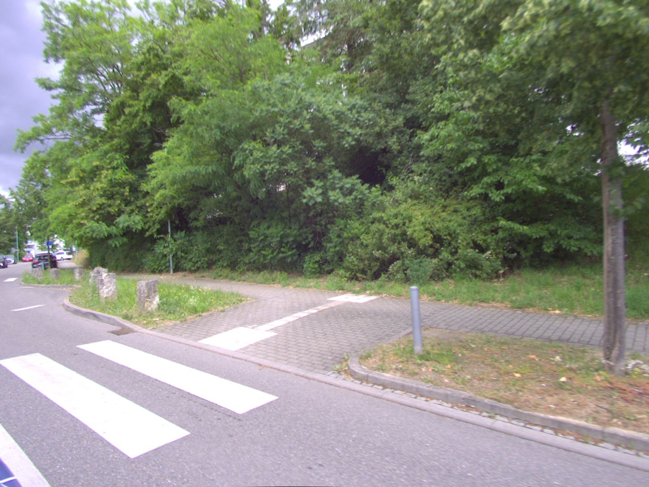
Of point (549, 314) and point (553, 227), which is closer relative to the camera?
point (549, 314)

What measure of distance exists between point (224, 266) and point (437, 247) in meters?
9.69

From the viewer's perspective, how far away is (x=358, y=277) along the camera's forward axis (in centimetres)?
1102

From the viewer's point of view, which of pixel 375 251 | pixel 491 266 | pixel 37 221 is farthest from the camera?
pixel 37 221

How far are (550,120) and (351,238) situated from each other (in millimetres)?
7199

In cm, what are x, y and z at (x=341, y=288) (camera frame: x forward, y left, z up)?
(963, -38, -104)

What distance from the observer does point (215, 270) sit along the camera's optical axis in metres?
15.5

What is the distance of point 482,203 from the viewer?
9.68 metres

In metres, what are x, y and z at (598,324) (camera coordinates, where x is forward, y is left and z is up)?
(5.69, -3.64, -1.04)

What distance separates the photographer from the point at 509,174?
8.80m

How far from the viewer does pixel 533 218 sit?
31.6 feet

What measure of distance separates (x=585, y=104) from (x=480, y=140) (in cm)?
502

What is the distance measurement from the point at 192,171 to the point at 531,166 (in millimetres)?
9298

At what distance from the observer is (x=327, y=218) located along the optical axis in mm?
12116

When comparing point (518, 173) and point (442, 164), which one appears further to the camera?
point (442, 164)

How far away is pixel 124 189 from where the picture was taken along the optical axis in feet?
61.9

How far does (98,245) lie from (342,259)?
22.0 meters

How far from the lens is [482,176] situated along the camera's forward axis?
889 cm

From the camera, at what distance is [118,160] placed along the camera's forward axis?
1918 cm

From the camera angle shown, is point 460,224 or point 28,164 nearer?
point 460,224

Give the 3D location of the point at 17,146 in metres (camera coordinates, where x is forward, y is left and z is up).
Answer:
(23.73, 18.99, 5.81)

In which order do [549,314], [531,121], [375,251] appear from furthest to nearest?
[375,251], [549,314], [531,121]

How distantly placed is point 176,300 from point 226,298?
43.9 inches
